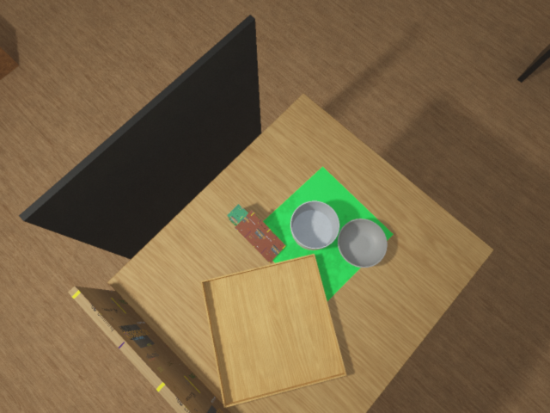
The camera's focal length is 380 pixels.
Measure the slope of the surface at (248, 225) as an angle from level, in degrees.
27
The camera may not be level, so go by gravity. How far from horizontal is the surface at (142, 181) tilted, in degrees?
90
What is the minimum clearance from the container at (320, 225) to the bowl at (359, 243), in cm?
0.9
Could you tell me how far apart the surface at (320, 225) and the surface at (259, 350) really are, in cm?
36.1
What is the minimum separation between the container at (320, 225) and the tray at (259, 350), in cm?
1.0
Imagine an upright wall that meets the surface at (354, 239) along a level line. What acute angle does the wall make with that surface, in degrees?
89
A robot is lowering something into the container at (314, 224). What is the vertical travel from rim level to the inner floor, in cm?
6.4
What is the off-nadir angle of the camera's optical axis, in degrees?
15
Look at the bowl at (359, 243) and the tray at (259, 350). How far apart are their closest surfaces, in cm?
6.5
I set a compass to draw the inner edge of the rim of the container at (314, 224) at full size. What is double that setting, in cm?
12.2
